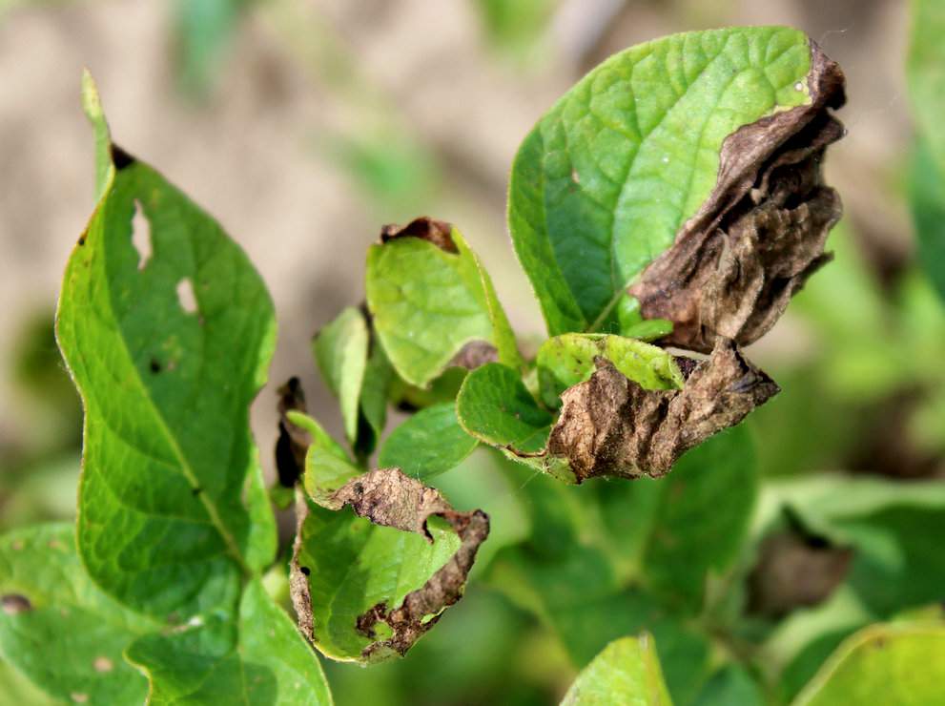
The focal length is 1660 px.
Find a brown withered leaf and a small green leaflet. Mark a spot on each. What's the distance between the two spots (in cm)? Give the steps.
Brown withered leaf: pixel (751, 225), depth: about 16.7 cm
Small green leaflet: pixel (167, 395), depth: about 18.6 cm
Offset across the image: about 6.5 cm
Depth offset = 18.6 - 16.7 = 1.9 cm
Total distance = sqrt(offset across the image^2 + depth offset^2) = sqrt(6.5^2 + 1.9^2) = 6.8 cm
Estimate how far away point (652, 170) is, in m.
0.18
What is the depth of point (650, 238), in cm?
17.7
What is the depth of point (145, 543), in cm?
18.3
